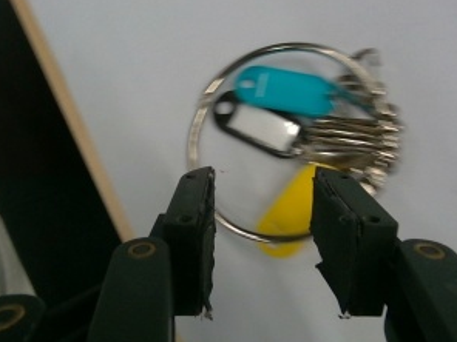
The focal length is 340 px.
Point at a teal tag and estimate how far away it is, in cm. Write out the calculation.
Location: (289, 91)
Opposite edges: (236, 81), (330, 99)
Size in pixels = sqrt((330 - 236)^2 + (99 - 81)^2) = 96 px
True size ≈ 4.5 cm
Distance from the camera = focal length * true size / size in pixels = 340 * 4.5 / 96 = 15.9 cm
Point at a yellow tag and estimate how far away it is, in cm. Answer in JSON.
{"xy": [284, 219], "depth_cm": 15.1}
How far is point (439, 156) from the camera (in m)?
0.16
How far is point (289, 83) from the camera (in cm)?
15.8
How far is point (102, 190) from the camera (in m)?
0.16
